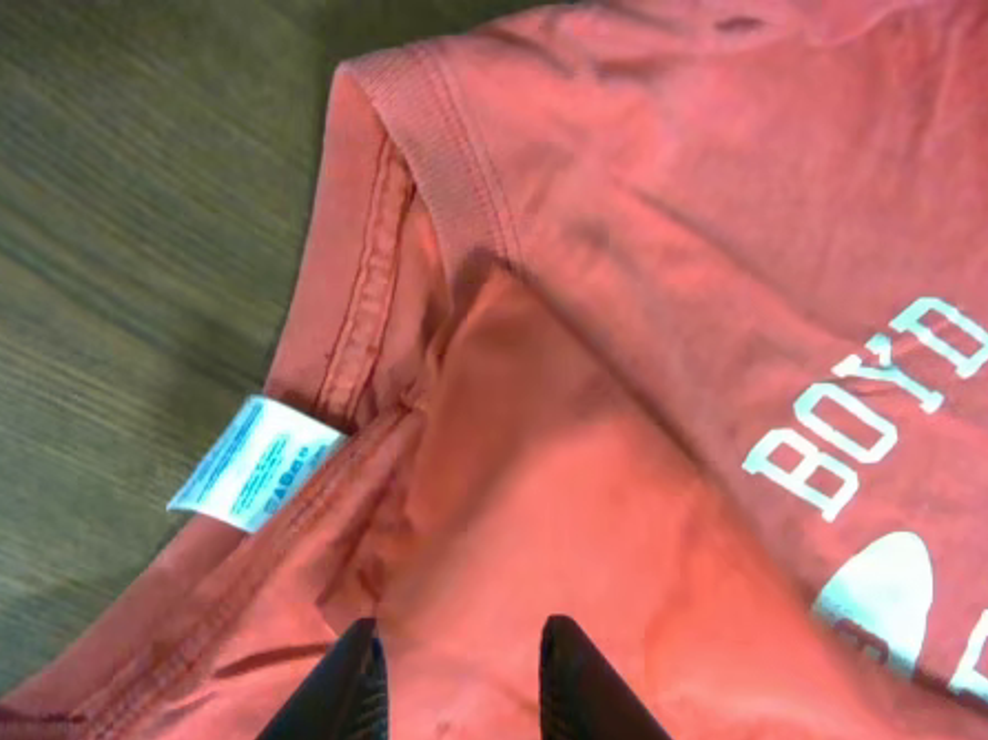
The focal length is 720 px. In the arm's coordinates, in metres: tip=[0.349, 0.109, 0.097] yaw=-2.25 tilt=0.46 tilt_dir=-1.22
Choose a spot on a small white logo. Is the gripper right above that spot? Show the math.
Small white logo: pixel (878, 594)
Going straight down, the gripper lands at: (369, 499)
Gap right in the picture ≈ 0.176 m
Gap up in the picture ≈ -0.041 m
Picture right, in the arm's axes = (cos(yaw), sin(yaw)) = (cos(-2.25), sin(-2.25)) = (-0.628, -0.778)
Picture up, in the arm's axes = (-sin(yaw), cos(yaw)) = (0.778, -0.628)
Move = gap right * picture right + gap up * picture up = 0.176 * (-0.628, -0.778) + (-0.041) * (0.778, -0.628) = (-0.142, -0.111) m
Target = tip + move = (0.349, 0.109) + (-0.142, -0.111) = (0.207, -0.002) m
Distance to move = sqrt((-0.142)^2 + (-0.111)^2) = 0.180 m
Lined up (within 0.02 m)? 0.180 >= 0.02, so no
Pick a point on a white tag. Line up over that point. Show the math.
White tag: pixel (273, 446)
Going straight down, the gripper lands at: (369, 499)
Gap right in the picture ≈ -0.025 m
Gap up in the picture ≈ 0.016 m
Picture right, in the arm's axes = (cos(yaw), sin(yaw)) = (cos(-2.25), sin(-2.25)) = (-0.628, -0.778)
Picture up, in the arm's axes = (-sin(yaw), cos(yaw)) = (0.778, -0.628)
Move = gap right * picture right + gap up * picture up = -0.025 * (-0.628, -0.778) + 0.016 * (0.778, -0.628) = (0.028, 0.009) m
Target = tip + move = (0.349, 0.109) + (0.028, 0.009) = (0.377, 0.118) m
Distance to move = sqrt(0.028^2 + 0.009^2) = 0.029 m
Lined up before the move (within 0.02 m)? 0.029 >= 0.02, so no
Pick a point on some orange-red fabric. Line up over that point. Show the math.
Orange-red fabric: pixel (656, 198)
Going straight down, the gripper lands at: (369, 499)
Gap right in the picture ≈ 0.085 m
Gap up in the picture ≈ 0.088 m
Picture right, in the arm's axes = (cos(yaw), sin(yaw)) = (cos(-2.25), sin(-2.25)) = (-0.628, -0.778)
Picture up, in the arm's axes = (-sin(yaw), cos(yaw)) = (0.778, -0.628)
Move = gap right * picture right + gap up * picture up = 0.085 * (-0.628, -0.778) + 0.088 * (0.778, -0.628) = (0.015, -0.121) m
Target = tip + move = (0.349, 0.109) + (0.015, -0.121) = (0.364, -0.012) m
Distance to move = sqrt(0.015^2 + (-0.121)^2) = 0.122 m
Lined up before the move (within 0.02 m)? 0.122 >= 0.02, so no
